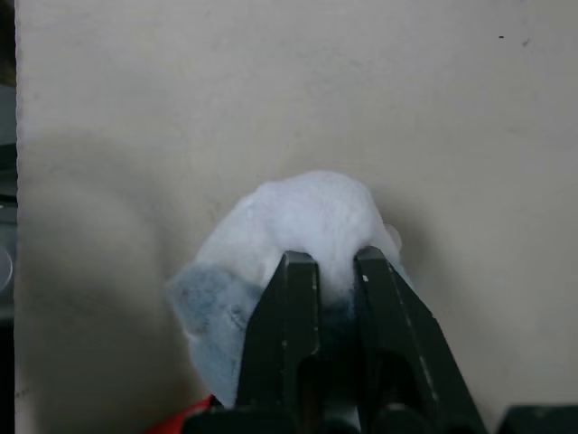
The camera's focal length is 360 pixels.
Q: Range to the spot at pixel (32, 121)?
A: Maybe 16.5 centimeters.
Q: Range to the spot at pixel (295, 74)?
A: Maybe 16.6 centimeters.
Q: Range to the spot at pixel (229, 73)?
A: Maybe 16.7 centimeters.
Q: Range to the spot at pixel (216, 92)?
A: Maybe 16.7 centimeters.
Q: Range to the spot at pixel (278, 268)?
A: Maybe 8.4 centimeters.
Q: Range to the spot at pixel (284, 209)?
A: Maybe 9.6 centimeters.
